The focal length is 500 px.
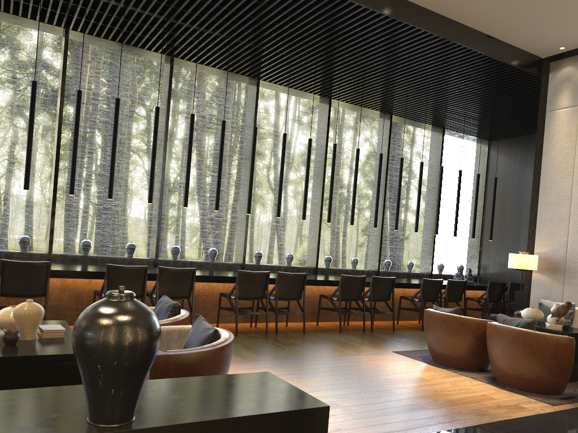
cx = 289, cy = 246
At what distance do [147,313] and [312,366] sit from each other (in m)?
3.42

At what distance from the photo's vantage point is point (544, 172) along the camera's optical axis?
23.4 ft

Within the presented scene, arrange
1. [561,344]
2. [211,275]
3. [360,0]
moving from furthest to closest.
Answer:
[211,275] > [360,0] > [561,344]

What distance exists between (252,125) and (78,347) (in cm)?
723

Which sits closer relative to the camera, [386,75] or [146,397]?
[146,397]

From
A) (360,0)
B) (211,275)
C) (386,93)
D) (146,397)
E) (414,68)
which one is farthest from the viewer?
(386,93)

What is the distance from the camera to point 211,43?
278 inches

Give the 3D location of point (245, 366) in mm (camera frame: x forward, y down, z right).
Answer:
(4810, 1158, -416)

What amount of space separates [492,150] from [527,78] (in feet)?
13.7

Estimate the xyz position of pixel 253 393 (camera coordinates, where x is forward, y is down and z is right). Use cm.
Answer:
(229, 67, -16)

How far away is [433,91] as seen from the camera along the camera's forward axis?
331 inches

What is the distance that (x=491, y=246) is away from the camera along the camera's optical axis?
1131cm

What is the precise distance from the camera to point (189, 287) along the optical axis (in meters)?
6.02

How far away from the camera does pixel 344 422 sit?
3.50 meters

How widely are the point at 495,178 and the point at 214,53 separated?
19.5ft

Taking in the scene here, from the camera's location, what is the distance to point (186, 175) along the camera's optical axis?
6724mm

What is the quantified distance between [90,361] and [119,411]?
222 mm

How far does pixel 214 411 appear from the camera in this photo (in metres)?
2.01

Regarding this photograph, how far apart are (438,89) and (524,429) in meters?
6.16

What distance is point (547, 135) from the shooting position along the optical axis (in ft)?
23.4

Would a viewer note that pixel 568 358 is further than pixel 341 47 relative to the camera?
No

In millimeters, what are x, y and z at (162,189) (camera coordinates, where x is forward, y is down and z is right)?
(7747, -883, -1956)
